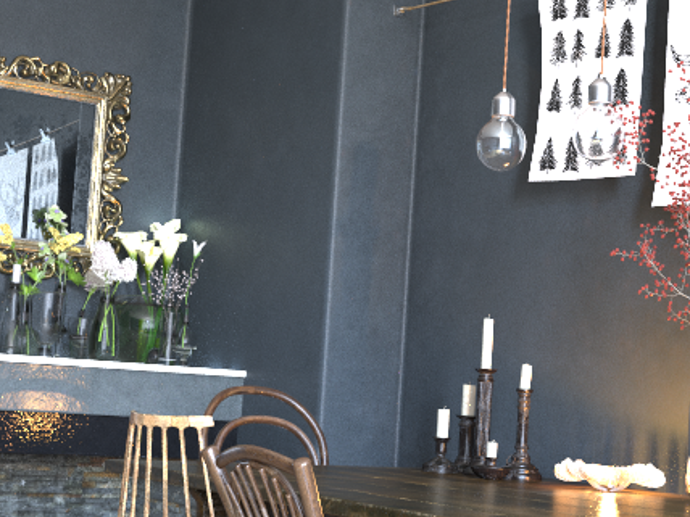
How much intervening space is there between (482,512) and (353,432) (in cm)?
207

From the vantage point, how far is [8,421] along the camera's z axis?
4389 millimetres

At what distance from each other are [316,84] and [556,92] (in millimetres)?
970

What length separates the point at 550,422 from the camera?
3949 mm

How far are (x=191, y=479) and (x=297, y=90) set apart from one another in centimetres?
199

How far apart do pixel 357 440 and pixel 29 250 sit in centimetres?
140

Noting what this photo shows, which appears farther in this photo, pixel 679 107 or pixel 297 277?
pixel 297 277

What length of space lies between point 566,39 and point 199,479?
5.53 ft

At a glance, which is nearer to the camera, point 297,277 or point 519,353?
point 519,353

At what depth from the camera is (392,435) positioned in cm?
454

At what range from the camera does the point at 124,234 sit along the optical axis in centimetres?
514

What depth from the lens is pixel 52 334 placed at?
4.86 metres

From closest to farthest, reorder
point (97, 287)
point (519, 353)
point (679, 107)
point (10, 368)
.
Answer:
1. point (679, 107)
2. point (519, 353)
3. point (10, 368)
4. point (97, 287)

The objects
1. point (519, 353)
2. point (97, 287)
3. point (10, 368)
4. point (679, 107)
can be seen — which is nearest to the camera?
point (679, 107)

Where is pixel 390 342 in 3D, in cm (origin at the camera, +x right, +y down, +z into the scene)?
(15, 27, 455)

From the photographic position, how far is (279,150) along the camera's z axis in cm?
477

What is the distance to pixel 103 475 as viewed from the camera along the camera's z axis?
5.13 metres

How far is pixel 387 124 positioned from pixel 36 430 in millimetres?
1463

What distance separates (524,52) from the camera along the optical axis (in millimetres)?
4221

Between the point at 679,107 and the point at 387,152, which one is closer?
the point at 679,107

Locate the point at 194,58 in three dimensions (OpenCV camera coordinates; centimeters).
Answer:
(-56, -75, 539)

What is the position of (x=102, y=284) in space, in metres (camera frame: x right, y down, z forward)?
(-0.85, 0.09, 5.06)

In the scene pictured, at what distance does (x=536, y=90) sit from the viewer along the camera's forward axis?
4158 millimetres
